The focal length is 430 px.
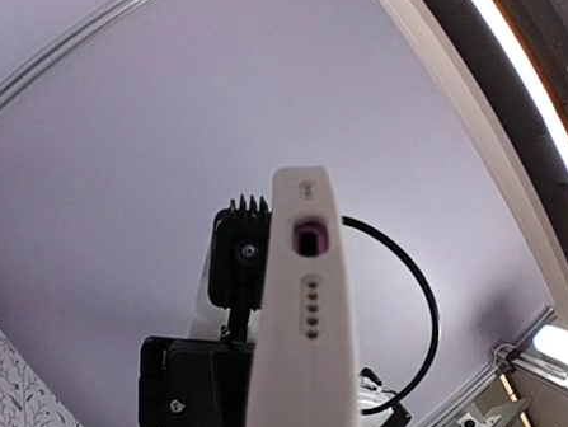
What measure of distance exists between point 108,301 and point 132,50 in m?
0.44

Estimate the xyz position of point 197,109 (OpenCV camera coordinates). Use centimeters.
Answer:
(-14.9, -17.9, 72.4)

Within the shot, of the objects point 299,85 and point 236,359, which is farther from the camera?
point 299,85

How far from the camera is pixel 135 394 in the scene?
2.353 feet

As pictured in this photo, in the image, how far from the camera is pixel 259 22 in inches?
29.09

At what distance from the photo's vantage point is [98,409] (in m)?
0.70

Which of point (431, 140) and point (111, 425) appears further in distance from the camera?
point (431, 140)

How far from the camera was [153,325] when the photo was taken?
72.1 centimetres

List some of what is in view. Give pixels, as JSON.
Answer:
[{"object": "port cutout", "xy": [306, 238]}]

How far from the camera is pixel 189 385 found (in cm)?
18.4

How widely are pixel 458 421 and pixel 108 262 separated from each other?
792mm

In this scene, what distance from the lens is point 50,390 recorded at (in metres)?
0.63

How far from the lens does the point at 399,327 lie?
0.81m

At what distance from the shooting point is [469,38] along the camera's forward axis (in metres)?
2.45

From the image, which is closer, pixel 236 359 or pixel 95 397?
pixel 236 359

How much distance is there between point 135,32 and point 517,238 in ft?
2.91

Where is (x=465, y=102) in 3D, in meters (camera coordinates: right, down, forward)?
(1.104, -0.688, 2.437)

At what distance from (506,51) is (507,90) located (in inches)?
27.83
